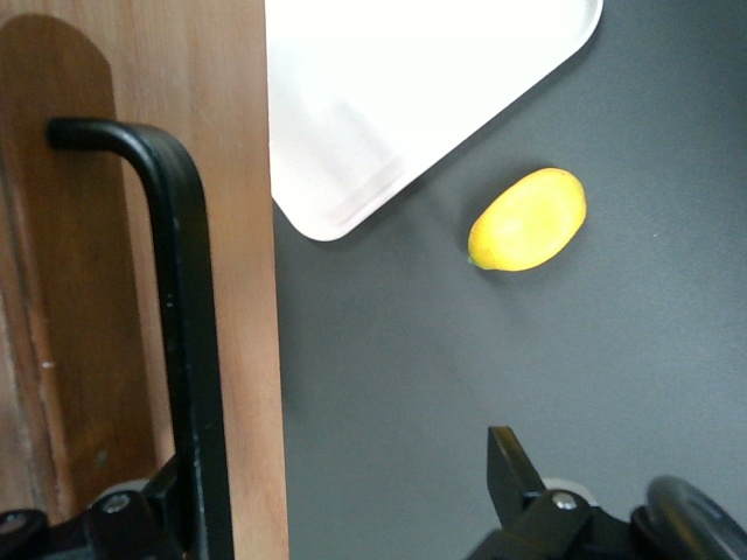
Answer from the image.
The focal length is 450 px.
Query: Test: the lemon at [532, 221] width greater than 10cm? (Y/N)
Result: N
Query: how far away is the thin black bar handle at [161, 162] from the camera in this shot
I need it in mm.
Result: 97mm
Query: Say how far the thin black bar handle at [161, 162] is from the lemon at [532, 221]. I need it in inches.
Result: 9.6in
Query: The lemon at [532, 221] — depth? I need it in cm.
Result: 29.2cm
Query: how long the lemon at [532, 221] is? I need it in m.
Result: 0.083m
